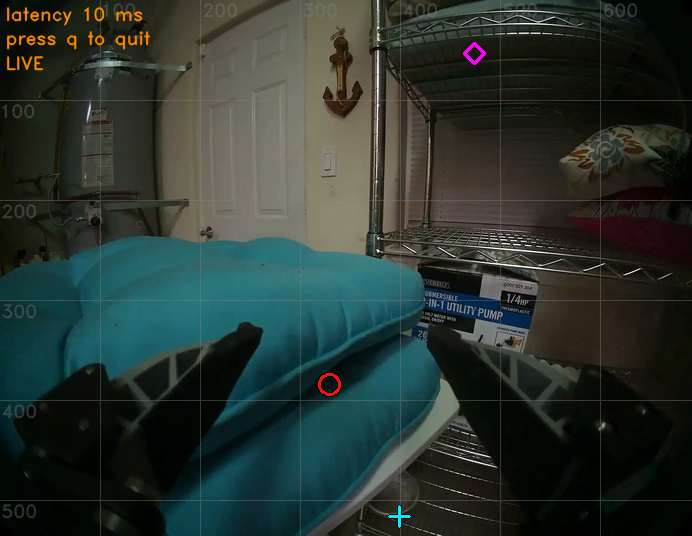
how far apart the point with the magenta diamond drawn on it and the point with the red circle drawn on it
about 59.6 cm
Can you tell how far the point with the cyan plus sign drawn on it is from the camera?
about 61.8 cm
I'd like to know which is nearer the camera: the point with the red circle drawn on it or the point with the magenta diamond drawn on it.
the point with the red circle drawn on it
